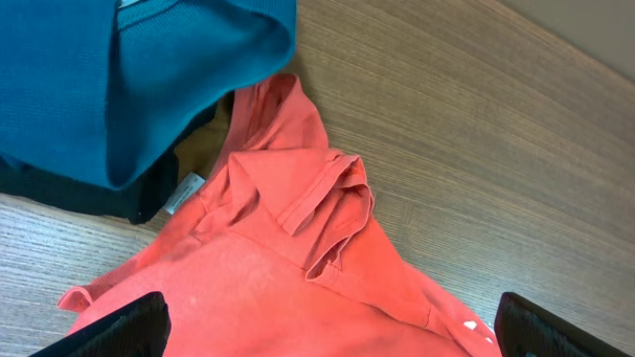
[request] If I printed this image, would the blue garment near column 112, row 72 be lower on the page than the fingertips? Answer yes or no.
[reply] No.
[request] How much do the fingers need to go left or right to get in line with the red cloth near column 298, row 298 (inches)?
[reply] 1.1 in left.
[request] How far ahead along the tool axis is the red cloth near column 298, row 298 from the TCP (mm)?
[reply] Roughly 119 mm.
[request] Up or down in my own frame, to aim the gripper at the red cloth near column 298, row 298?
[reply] Down.
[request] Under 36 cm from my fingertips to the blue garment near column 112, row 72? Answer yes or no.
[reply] Yes.
